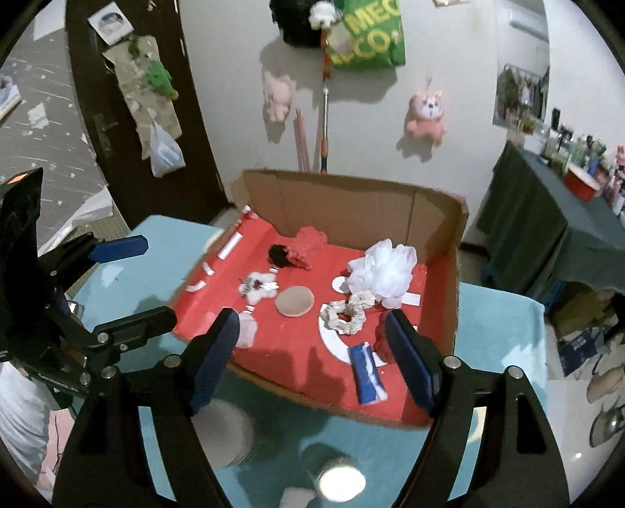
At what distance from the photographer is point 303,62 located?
3.083 feet

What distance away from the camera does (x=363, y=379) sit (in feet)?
0.795

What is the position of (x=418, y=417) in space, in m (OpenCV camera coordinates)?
(0.117, 0.183, 0.195)

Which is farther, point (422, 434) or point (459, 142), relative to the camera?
point (459, 142)

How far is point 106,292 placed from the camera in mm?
400

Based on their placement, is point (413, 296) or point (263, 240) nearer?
point (413, 296)

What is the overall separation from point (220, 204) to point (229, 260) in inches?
63.20

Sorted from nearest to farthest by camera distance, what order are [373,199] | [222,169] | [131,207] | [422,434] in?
1. [422,434]
2. [373,199]
3. [131,207]
4. [222,169]

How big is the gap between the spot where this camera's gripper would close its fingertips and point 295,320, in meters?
0.208

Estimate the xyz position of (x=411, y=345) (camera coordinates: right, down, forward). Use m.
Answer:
(0.039, 0.038, 0.083)

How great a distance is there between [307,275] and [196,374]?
320 millimetres

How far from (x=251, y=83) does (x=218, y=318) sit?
144.4cm

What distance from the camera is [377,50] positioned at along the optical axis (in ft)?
2.134

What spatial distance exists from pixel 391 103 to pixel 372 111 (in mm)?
108

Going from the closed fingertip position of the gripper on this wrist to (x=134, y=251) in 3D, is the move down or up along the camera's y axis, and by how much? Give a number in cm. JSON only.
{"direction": "up", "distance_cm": 3.4}

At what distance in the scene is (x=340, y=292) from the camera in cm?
35.3

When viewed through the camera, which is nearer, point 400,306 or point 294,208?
point 400,306

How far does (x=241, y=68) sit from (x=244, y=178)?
1162mm

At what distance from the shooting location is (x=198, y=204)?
5.245ft

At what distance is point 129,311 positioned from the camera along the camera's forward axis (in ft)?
1.188

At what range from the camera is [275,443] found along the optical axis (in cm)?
20.9

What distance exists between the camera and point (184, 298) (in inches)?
12.44

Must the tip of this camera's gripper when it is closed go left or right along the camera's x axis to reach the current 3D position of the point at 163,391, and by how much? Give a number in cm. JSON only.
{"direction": "left", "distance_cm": 4.8}

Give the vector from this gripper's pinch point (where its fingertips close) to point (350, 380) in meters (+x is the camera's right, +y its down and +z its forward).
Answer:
(0.048, 0.122, 0.128)

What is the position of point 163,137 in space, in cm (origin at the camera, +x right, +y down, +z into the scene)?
(-81.0, -61.4, 104.5)

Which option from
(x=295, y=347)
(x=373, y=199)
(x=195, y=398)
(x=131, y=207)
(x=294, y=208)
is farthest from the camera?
(x=131, y=207)

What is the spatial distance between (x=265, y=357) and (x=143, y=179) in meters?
1.344
